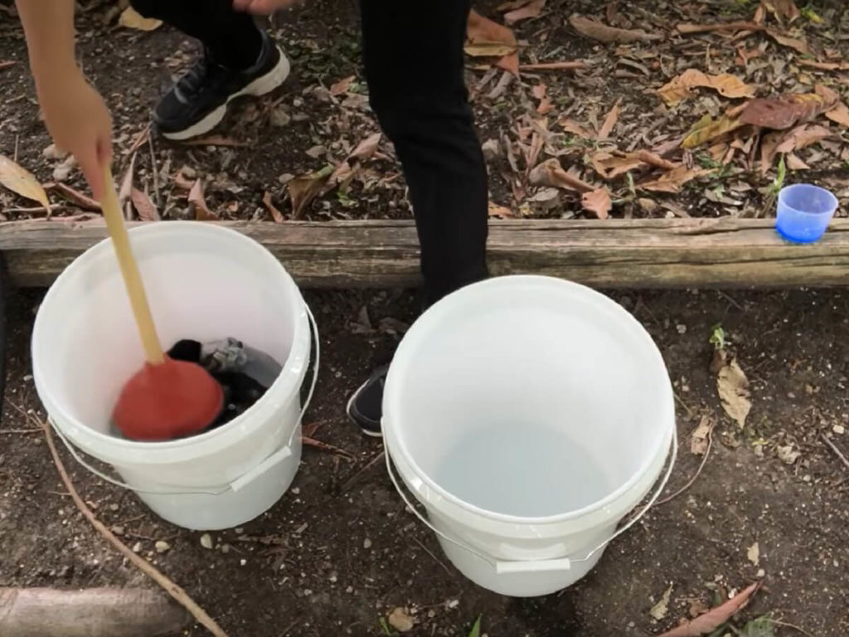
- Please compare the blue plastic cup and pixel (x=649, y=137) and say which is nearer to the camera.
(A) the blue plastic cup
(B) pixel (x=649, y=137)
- (A) the blue plastic cup
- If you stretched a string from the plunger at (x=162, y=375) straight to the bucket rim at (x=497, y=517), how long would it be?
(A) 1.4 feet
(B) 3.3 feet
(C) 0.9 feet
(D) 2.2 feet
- (A) 1.4 feet
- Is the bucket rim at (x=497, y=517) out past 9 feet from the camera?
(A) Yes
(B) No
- (B) No
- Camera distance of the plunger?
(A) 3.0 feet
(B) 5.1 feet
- (B) 5.1 feet
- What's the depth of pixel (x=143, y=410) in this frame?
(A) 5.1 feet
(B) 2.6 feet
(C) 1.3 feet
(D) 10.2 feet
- (A) 5.1 feet
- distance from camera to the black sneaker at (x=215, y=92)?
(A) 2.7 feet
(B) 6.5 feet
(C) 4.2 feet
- (B) 6.5 feet
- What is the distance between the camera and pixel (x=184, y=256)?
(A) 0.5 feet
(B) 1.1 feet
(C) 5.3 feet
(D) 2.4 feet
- (C) 5.3 feet
